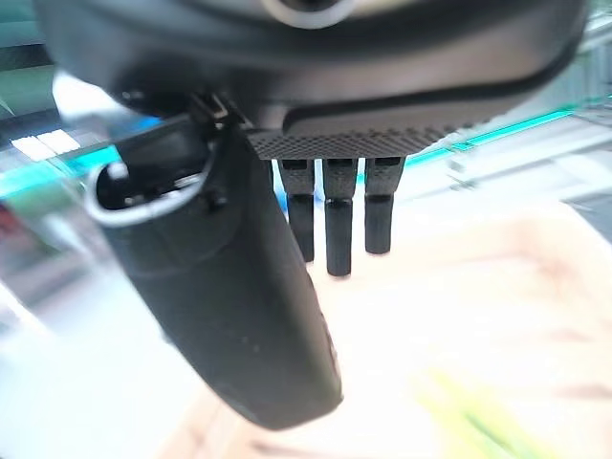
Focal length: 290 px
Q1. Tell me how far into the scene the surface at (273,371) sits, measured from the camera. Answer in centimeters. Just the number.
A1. 8.5

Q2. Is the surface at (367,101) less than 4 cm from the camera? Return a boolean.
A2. False

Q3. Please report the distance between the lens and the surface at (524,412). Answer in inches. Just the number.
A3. 10.5

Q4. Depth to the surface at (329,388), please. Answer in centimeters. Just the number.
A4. 10.6

